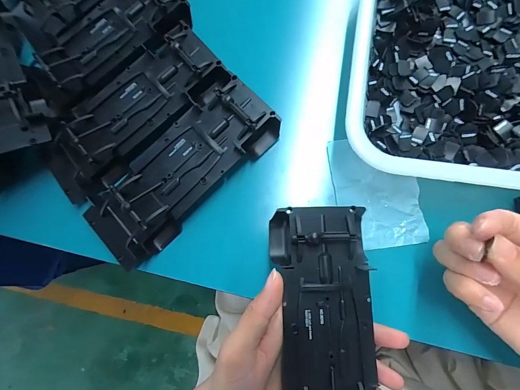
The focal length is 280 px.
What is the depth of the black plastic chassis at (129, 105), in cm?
27.2
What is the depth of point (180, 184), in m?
0.245
